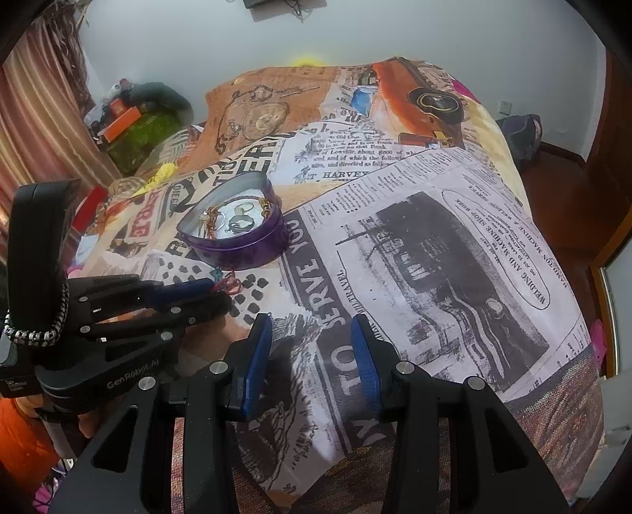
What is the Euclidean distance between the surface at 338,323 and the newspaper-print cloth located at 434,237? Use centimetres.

9.7

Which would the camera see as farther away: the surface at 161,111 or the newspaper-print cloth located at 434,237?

surface at 161,111

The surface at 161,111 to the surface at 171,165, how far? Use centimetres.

112.7

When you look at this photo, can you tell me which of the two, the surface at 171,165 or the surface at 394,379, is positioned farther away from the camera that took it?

surface at 171,165

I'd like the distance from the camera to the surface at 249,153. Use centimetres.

29.7

